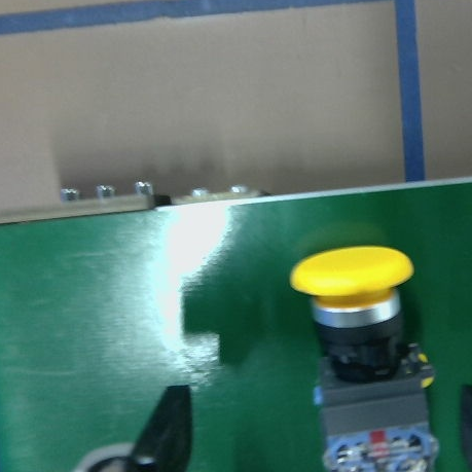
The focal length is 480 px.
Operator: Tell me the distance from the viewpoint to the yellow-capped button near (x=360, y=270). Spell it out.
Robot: seventeen centimetres
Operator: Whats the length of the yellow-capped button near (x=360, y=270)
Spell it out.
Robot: four centimetres
